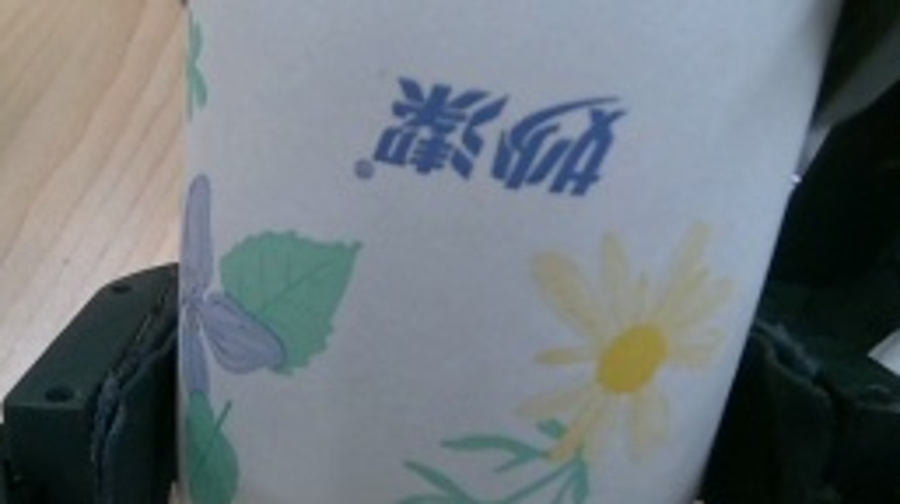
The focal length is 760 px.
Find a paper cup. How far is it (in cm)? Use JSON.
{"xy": [502, 71], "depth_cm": 5.2}
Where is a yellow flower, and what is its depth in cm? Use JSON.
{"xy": [639, 327], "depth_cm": 6.1}
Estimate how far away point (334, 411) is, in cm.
6.5
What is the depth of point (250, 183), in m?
0.06
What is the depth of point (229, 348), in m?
0.07
